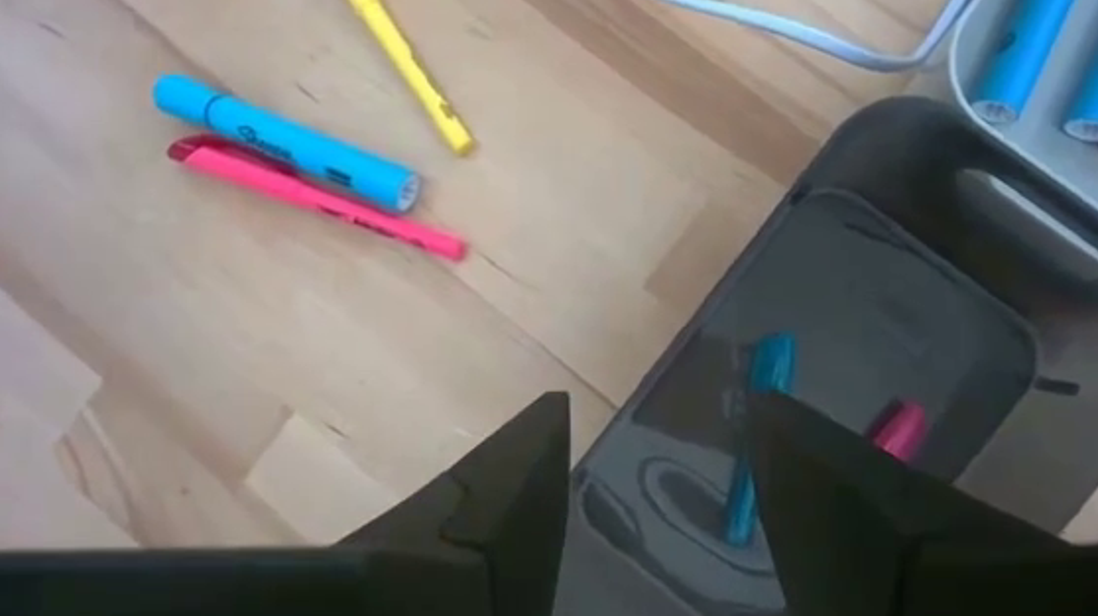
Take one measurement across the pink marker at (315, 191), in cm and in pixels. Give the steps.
True size ~ 13.4 cm
Opposite edges: (175, 142), (464, 244)
Size in the image = sqrt((464 - 175)**2 + (244 - 142)**2) = 306 px
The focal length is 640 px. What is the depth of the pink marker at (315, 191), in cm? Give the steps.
Depth = focal length * true size / size in the image = 640 * 13.4 / 306 = 28.0 cm
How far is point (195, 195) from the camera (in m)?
0.285
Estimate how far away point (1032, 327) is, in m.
0.253
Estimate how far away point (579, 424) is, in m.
0.271
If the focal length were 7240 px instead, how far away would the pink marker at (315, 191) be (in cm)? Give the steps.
Depth = focal length * true size / size in the image = 7240 * 13.4 / 306 = 317.0 cm
